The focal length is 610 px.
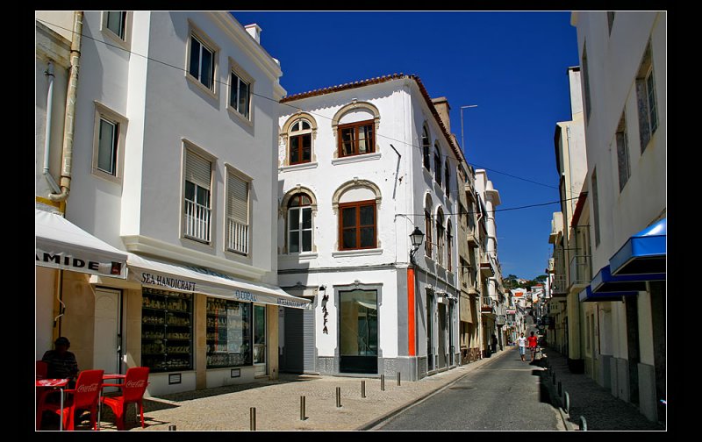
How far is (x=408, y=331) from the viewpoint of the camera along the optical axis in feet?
73.3

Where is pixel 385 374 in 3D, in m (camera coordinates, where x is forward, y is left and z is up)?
(22.41, -1.27, -5.63)

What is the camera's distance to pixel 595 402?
47.4ft

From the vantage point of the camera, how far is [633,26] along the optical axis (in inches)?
392

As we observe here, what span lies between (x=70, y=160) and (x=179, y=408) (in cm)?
520

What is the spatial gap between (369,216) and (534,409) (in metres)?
12.0

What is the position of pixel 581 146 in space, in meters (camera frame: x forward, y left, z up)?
(29.62, -11.20, 3.60)

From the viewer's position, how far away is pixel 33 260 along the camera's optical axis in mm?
8320

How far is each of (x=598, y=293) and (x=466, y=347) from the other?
2217cm

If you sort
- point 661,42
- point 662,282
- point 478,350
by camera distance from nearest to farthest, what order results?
point 661,42
point 662,282
point 478,350

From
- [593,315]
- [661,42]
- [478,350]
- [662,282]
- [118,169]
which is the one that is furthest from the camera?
[478,350]

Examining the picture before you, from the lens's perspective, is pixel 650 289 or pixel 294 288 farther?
pixel 294 288

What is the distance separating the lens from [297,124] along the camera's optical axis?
85.4 feet

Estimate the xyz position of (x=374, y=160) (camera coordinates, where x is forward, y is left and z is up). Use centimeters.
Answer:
(2419, -92, 239)

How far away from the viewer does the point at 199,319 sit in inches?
603

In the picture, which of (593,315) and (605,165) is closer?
(605,165)

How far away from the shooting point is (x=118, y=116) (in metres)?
12.8

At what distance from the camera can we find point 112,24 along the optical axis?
42.8ft

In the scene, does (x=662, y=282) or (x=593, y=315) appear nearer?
(x=662, y=282)

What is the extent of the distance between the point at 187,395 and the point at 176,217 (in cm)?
410

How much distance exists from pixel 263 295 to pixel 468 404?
5.89 m

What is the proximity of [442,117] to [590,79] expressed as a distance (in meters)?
18.3

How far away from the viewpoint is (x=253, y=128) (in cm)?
1852
